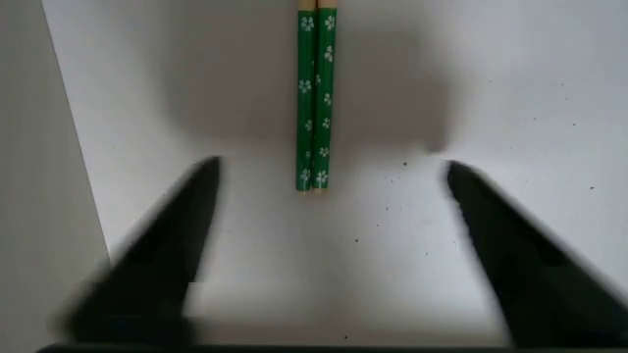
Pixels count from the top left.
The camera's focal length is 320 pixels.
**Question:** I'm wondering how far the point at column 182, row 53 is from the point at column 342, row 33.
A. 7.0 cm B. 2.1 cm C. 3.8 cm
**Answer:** A

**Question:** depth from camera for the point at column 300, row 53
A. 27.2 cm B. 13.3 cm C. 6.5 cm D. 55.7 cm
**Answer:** B

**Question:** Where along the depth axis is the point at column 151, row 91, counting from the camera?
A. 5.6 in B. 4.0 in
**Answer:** A

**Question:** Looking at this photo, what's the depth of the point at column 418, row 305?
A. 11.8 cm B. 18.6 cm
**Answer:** B

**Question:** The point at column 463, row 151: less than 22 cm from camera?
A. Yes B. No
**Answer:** A

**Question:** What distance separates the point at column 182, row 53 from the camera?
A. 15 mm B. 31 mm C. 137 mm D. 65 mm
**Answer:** C

